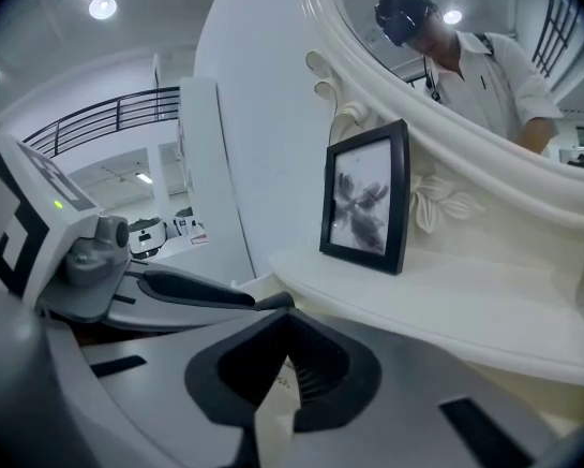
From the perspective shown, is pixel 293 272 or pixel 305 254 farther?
pixel 305 254

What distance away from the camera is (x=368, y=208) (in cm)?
17.2

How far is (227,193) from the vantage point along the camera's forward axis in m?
1.04

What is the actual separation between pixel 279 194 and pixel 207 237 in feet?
2.38

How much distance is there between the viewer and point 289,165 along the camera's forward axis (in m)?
0.42

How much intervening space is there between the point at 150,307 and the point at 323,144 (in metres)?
0.35

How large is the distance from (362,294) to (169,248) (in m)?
1.41

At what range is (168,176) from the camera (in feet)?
8.96

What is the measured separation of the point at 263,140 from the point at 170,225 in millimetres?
2964

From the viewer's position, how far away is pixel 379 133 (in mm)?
151

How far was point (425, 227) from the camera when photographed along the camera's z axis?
0.16 metres

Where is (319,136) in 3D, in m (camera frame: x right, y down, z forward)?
(0.057, -0.195, 0.295)

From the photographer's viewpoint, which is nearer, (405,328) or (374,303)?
(405,328)

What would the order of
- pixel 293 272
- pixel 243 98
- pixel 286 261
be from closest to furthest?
pixel 293 272
pixel 286 261
pixel 243 98

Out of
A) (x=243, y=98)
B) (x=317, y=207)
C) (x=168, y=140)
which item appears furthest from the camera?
(x=168, y=140)

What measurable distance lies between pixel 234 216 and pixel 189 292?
1.03m

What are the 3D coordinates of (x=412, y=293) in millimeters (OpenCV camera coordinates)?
(101, 50, 115)

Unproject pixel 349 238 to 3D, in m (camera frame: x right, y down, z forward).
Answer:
(0.071, 0.006, 0.193)

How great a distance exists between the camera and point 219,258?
1058 millimetres

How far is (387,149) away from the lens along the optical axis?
14.6 cm

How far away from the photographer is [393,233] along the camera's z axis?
0.473 ft

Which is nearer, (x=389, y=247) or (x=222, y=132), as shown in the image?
(x=389, y=247)

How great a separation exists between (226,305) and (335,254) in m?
0.15
